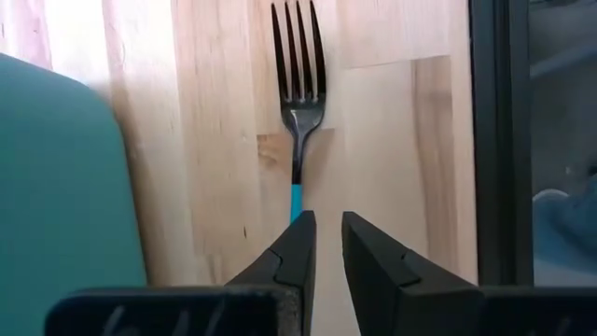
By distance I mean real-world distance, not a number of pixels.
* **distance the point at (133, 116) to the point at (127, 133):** 11 mm
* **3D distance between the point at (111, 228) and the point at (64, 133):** 50 mm
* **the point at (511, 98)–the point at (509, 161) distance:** 26 mm
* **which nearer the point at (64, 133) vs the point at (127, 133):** the point at (64, 133)
